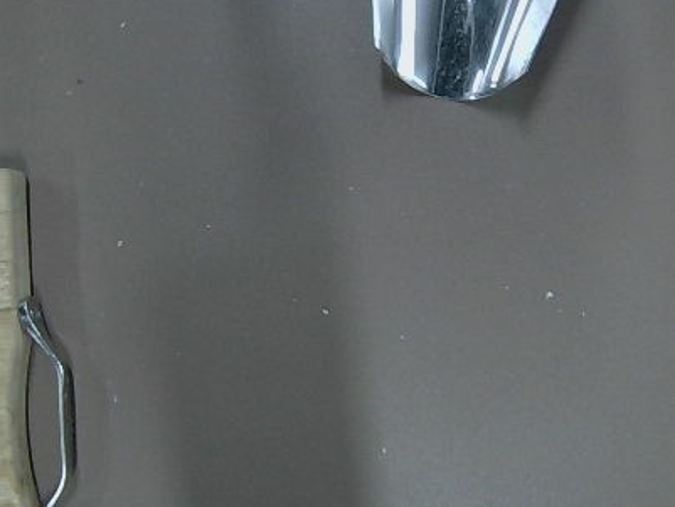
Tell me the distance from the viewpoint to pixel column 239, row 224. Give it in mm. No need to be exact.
372 mm.
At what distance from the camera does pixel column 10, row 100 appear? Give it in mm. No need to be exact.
387 mm.
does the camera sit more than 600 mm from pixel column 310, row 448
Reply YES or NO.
NO.
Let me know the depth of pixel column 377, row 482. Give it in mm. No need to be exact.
363 mm.
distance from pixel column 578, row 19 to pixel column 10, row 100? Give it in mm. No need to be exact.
271 mm.
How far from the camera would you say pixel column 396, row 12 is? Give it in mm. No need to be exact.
340 mm.
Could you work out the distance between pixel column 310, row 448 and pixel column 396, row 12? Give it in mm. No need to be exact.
203 mm.
